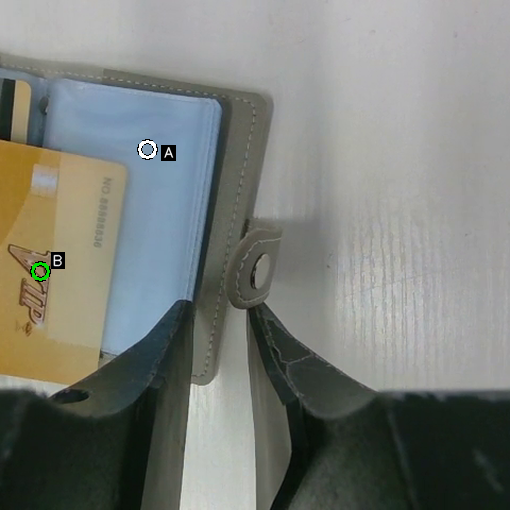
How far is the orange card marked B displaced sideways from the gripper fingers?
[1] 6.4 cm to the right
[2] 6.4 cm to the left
[2] 6.4 cm to the left
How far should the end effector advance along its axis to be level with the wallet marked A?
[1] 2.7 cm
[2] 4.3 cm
[2] 4.3 cm
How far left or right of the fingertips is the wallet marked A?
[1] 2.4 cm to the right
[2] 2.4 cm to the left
[2] 2.4 cm to the left
